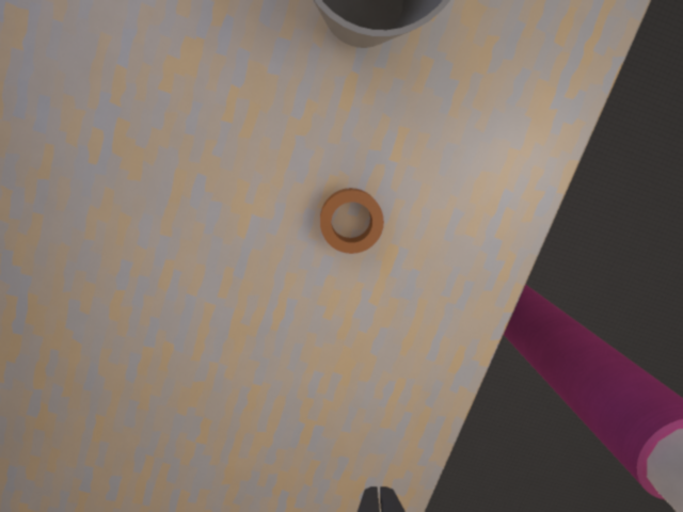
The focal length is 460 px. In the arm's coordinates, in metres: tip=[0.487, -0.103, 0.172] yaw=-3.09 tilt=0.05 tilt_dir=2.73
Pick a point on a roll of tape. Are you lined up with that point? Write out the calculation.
Roll of tape: pixel (361, 239)
Going straight down, the gripper lands at: (341, 262)
Error right in the image ≈ 0.015 m
Error up in the image ≈ 0.023 m
Image right, in the arm's axes = (cos(yaw), sin(yaw)) = (cos(-3.09), sin(-3.09)) = (-0.999, -0.052)
Image up, in the arm's axes = (-sin(yaw), cos(yaw)) = (0.052, -0.999)
Move = error right * image right + error up * image up = 0.015 * (-0.999, -0.052) + 0.023 * (0.052, -0.999) = (-0.014, -0.024) m
New position = tip + move = (0.487, -0.103) + (-0.014, -0.024) = (0.473, -0.127) m
Distance to move = sqrt((-0.014)^2 + (-0.024)^2) = 0.028 m
Lined up (within 0.02 m)? 0.028 >= 0.02, so no
